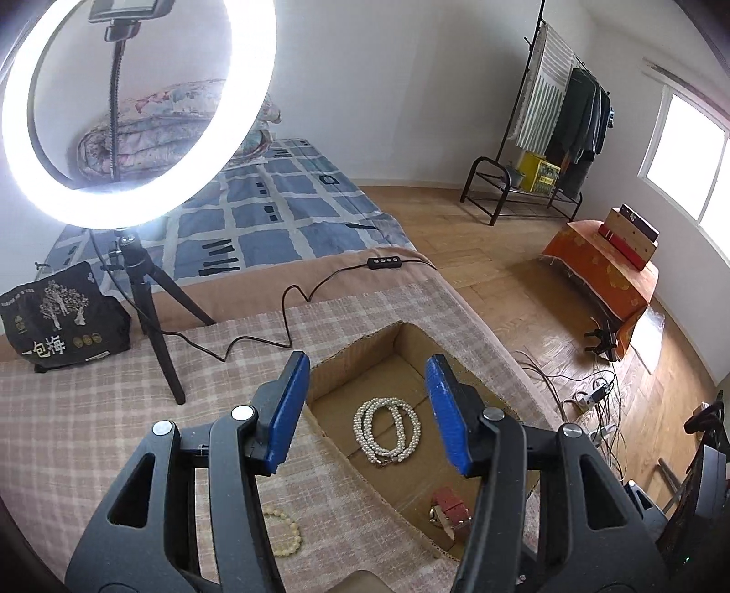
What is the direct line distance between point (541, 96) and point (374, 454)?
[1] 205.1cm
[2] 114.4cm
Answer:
1
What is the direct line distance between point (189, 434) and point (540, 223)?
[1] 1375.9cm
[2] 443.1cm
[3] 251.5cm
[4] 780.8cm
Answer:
3
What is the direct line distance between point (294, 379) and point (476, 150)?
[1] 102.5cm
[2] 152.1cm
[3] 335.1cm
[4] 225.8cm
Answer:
4
